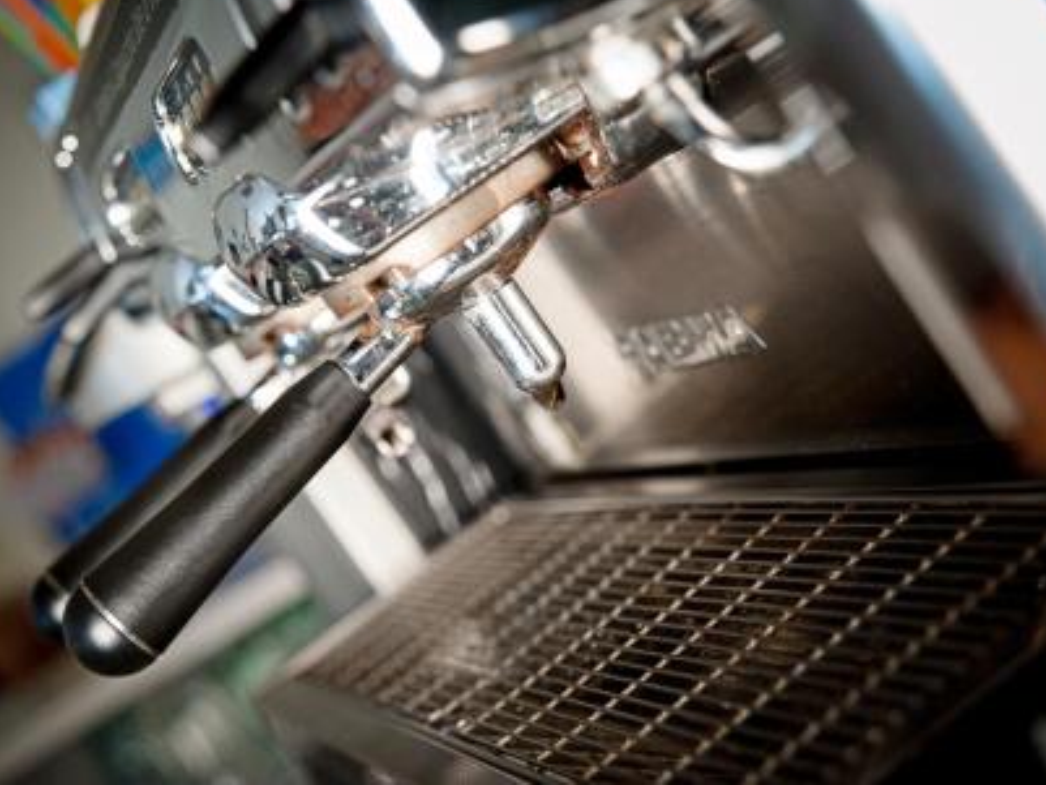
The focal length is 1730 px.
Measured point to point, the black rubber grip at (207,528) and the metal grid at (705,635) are seventeen centimetres apart.
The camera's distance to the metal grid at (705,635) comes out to fifty-seven centimetres.
